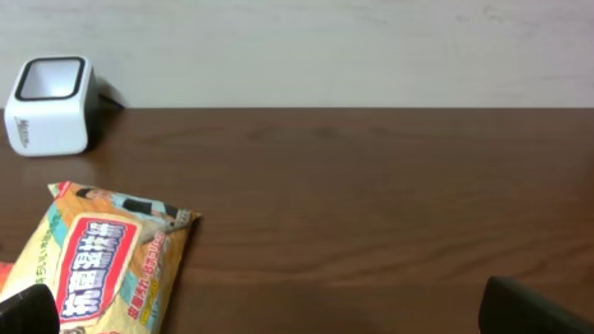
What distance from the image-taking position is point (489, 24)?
22.89 inches

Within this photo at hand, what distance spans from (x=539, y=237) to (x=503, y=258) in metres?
0.050

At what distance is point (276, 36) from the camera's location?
562mm

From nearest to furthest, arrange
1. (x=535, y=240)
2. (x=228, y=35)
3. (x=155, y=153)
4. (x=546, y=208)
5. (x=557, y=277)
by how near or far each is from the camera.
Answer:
(x=557, y=277), (x=535, y=240), (x=546, y=208), (x=155, y=153), (x=228, y=35)

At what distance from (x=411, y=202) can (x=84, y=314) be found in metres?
0.309

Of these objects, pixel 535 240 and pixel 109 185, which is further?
pixel 109 185

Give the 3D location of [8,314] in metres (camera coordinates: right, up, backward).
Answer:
(-0.055, -0.028, -0.073)

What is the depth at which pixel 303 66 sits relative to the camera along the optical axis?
58.7 centimetres

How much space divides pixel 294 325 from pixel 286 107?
38.1 cm

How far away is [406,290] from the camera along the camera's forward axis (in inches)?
12.70

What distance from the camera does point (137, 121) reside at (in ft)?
1.821

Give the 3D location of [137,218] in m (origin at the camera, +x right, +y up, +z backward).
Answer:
(-0.122, -0.039, -0.306)

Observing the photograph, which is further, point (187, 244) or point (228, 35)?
point (228, 35)

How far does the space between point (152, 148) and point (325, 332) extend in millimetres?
316

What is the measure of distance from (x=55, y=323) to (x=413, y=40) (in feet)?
1.890

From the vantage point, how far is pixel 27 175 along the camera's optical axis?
0.432m

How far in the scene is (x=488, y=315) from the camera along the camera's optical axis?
9.6 cm

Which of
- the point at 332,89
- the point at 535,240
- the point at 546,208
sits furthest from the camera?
the point at 332,89

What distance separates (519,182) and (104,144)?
48.0 centimetres

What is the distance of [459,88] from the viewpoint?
623 millimetres

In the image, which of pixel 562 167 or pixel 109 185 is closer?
pixel 109 185

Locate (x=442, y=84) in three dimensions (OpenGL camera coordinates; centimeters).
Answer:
(20.9, 11.9, -61.9)

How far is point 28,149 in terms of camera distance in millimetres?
452
